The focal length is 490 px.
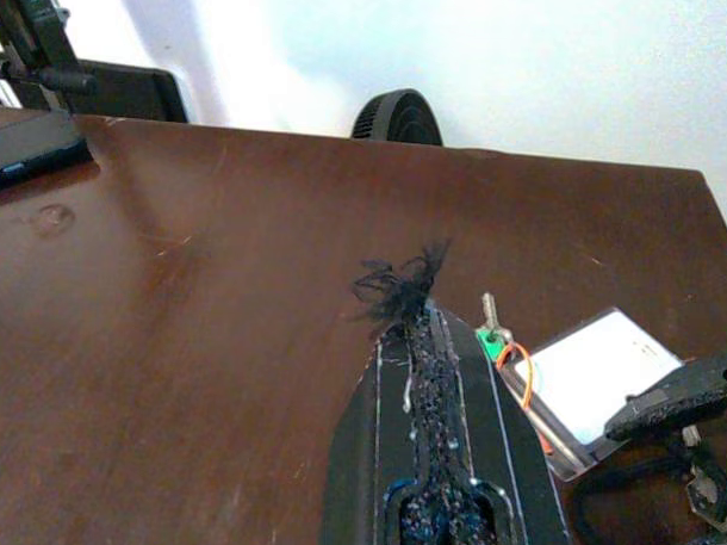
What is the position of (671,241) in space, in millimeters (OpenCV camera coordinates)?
(201, -20, 314)

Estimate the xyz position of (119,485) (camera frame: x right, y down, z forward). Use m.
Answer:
(-0.108, 0.094, 0.214)

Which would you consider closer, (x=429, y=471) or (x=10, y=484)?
(x=429, y=471)

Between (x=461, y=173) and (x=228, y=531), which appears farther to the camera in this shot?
(x=461, y=173)

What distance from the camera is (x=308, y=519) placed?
20.1cm

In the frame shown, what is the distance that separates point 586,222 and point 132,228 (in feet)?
1.021

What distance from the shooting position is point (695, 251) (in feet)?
1.010

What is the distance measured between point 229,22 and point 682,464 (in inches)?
35.52

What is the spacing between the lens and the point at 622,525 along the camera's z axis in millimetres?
194

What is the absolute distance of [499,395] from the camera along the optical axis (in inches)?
3.08

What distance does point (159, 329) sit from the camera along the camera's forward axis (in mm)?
273

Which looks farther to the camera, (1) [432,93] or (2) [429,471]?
(1) [432,93]

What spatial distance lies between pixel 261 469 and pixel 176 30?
895 mm

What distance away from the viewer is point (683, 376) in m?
0.208

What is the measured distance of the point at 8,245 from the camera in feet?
1.071

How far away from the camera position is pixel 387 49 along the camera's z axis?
806mm

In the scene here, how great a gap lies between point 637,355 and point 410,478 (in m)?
0.220
